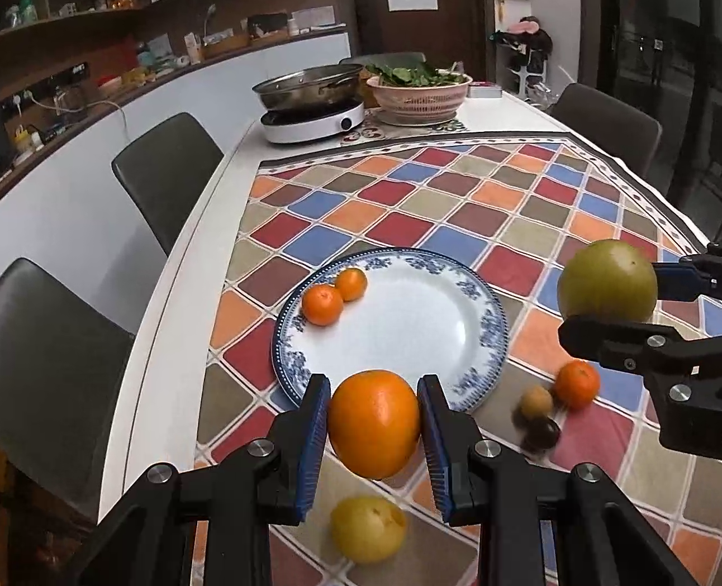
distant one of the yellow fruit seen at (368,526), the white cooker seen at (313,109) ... white cooker
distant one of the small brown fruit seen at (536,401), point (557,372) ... point (557,372)
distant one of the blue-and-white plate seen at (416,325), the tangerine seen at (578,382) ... blue-and-white plate
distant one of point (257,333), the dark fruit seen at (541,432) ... point (257,333)
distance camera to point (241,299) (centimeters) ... 38
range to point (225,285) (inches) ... 16
